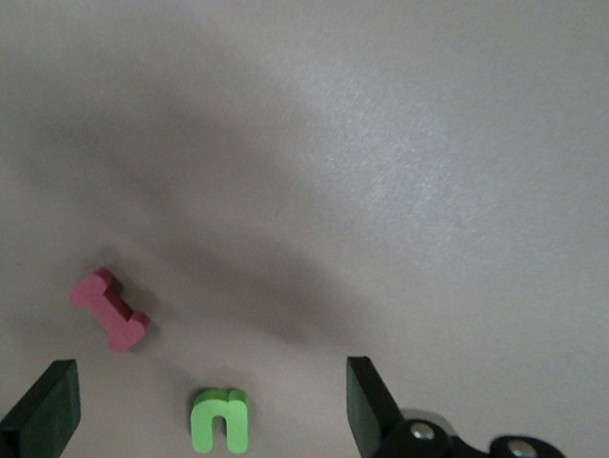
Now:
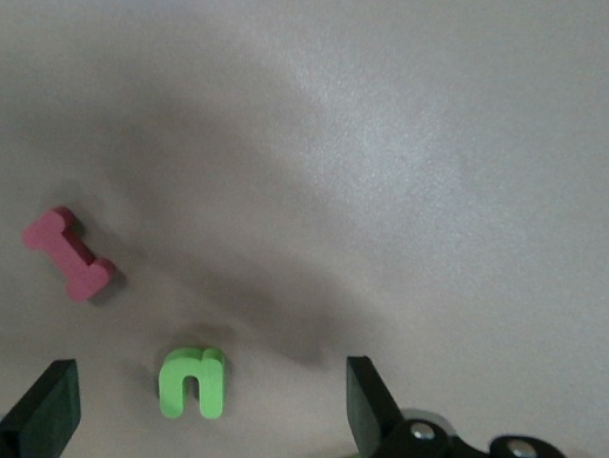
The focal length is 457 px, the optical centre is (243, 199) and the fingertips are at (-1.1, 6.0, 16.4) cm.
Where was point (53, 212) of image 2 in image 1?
[95, 275]
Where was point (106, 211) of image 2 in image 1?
[140, 270]
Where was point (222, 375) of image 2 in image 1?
[247, 414]
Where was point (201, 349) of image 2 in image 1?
[227, 390]
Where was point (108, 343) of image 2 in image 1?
[145, 387]
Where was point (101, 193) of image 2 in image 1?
[135, 254]
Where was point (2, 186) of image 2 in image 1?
[51, 252]
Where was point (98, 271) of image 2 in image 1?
[135, 325]
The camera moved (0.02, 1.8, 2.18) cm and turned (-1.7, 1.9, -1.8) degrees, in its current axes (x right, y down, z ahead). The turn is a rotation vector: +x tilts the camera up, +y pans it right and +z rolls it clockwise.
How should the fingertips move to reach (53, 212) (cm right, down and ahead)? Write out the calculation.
Same point in image 1: (95, 275)
Lens distortion: small
With the camera's turn undone = (95, 275) rotated by (1.7, -1.9, 1.8) degrees = (77, 257)
Shift in y = 257 - 212 = 45 px
Pixels from centre = 257 - 199 = 58 px
Depth = (focal length · move down - pixels from centre · move ahead) / shift = (457 · 1.8 - 58 · 2.18) / 45 = (822.6 - 126.44) / 45 = 696.16 / 45 = 15.5 cm
Right of the camera = (x - centre x) · depth / focal length = (53 - 243) · 15.5 / 457 = -6.4 cm
Down from the camera = (y - centre y) · depth / focal length = (212 - 199) · 15.5 / 457 = 0.4 cm
Offset = (right, down, depth) - fingertips = (-6.4, 0.4, 15.5) - (-1.1, 6.0, 16.4) = (-5.3, -5.6, -0.9) cm
Between the fingers? no
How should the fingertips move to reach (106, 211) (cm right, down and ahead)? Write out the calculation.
Same point in image 1: (140, 270)
Lens distortion: small
With the camera's turn undone = (140, 270) rotated by (1.7, -1.9, 1.8) degrees = (122, 253)
Shift in y = 253 - 211 = 42 px
Pixels from centre = 253 - 199 = 54 px
Depth = (focal length · move down - pixels from centre · move ahead) / shift = (457 · 1.8 - 54 · 2.18) / 42 = (822.6 - 117.72) / 42 = 704.88 / 42 = 16.8 cm
Right of the camera = (x - centre x) · depth / focal length = (106 - 243) · 16.8 / 457 = -5.0 cm
Down from the camera = (y - centre y) · depth / focal length = (211 - 199) · 16.8 / 457 = 0.4 cm
Offset = (right, down, depth) - fingertips = (-5.0, 0.4, 16.8) - (-1.1, 6.0, 16.4) = (-3.9, -5.6, 0.4) cm
Between the fingers? no
